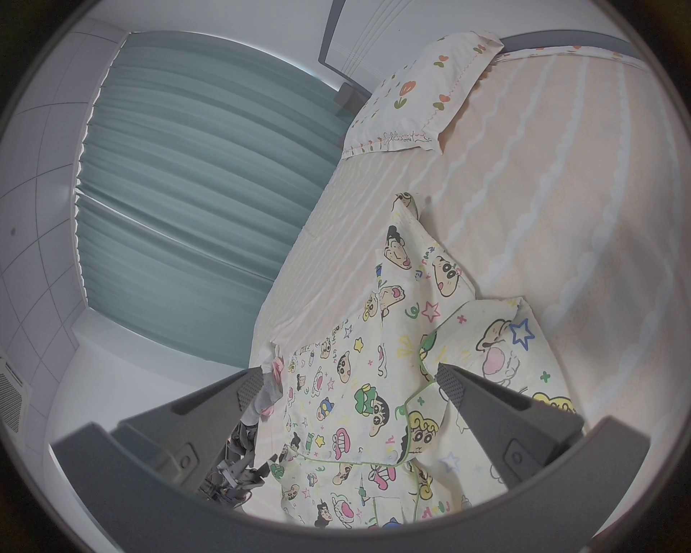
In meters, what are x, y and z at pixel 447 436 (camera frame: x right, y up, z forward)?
(0.099, -0.154, 0.131)

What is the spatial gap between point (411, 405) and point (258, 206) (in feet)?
5.099

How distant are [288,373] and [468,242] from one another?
572 millimetres

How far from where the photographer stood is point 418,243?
0.771 feet

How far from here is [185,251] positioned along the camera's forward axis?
1322 millimetres

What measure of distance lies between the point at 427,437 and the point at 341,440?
0.566 ft

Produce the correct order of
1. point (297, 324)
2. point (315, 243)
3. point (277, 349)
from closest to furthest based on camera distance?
point (297, 324), point (277, 349), point (315, 243)

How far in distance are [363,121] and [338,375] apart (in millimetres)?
774

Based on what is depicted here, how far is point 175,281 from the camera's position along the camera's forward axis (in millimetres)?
1412

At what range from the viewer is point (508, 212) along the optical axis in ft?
0.514

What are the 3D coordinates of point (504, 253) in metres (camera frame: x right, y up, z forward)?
(0.163, 0.024, 0.152)

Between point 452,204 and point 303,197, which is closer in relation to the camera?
point 452,204

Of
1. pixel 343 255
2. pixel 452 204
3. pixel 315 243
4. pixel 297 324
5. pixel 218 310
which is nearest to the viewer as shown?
pixel 452 204

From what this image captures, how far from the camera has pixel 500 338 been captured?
13.2 cm

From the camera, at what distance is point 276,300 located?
1068 mm

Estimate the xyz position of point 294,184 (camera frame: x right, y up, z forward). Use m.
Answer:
(-0.388, 0.713, 1.318)

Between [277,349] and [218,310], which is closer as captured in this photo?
[277,349]

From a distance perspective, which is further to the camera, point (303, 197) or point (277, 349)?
point (303, 197)

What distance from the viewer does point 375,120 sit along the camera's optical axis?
0.434 metres

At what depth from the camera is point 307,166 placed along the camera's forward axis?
1.281 metres

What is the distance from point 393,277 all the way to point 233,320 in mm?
2096

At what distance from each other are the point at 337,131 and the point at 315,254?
3.746 ft

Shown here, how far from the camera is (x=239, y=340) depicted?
198.3 cm
